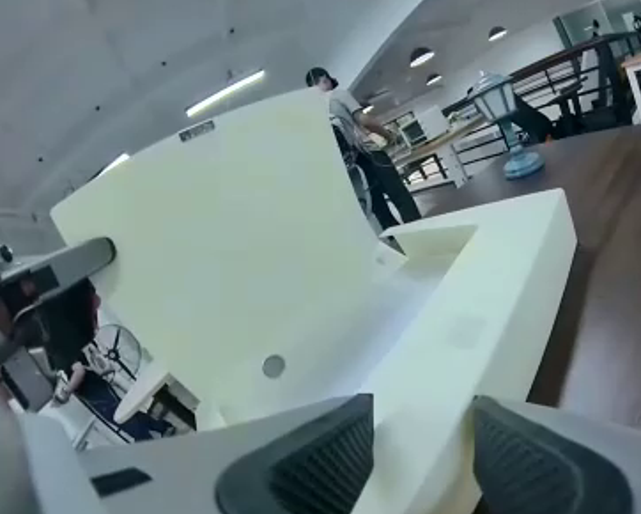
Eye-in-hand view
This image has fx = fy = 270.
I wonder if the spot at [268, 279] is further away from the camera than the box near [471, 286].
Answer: Yes
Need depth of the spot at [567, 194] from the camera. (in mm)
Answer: 226 millimeters
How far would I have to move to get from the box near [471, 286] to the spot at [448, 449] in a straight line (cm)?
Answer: 8.5 centimeters
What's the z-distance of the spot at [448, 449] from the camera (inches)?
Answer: 3.3 inches
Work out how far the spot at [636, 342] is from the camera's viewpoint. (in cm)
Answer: 7.3 centimeters
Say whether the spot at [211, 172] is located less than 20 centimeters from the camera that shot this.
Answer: No
